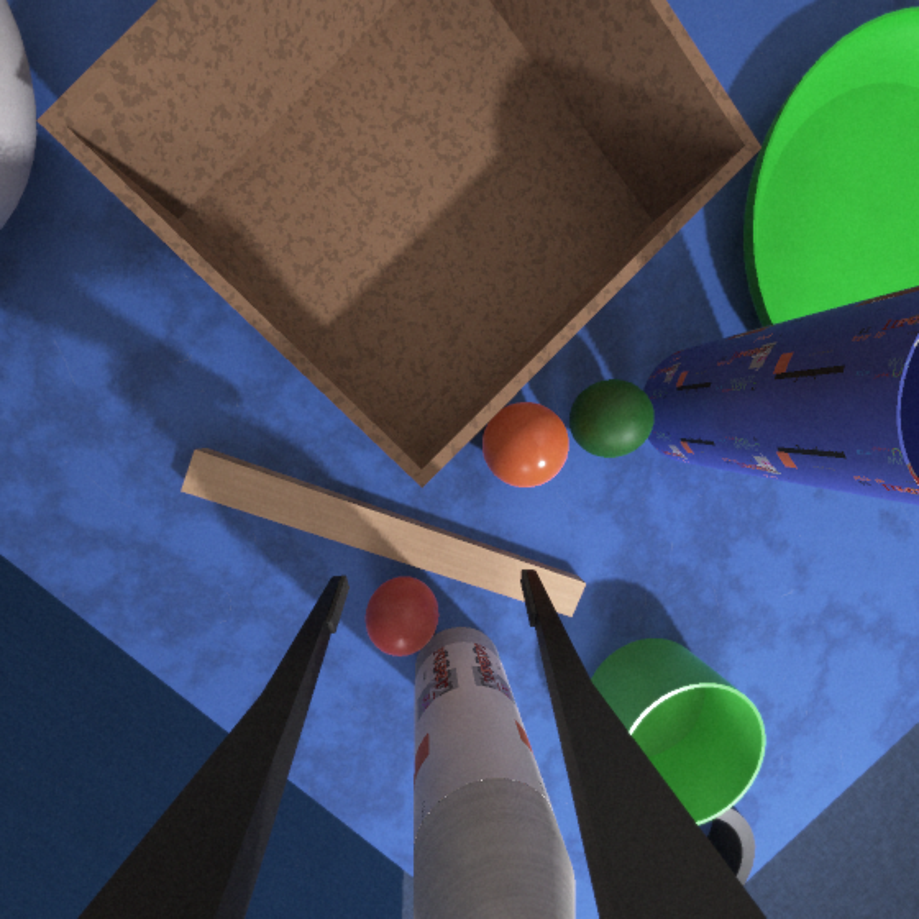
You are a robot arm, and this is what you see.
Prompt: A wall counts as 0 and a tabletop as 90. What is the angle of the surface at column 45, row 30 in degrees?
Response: approx. 90 deg

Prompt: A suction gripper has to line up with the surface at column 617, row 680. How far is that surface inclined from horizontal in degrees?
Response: approx. 88 deg

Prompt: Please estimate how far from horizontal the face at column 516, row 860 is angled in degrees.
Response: approx. 66 deg

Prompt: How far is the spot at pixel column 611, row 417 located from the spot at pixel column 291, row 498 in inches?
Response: approx. 7 inches

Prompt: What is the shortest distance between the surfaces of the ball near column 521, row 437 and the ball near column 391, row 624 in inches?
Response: approx. 3 inches

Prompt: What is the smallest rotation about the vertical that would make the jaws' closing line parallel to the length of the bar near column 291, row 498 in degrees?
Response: approx. 23 deg

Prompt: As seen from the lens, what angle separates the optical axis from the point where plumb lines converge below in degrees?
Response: approx. 10 deg

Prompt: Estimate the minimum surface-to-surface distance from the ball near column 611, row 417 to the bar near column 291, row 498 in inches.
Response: approx. 3 inches

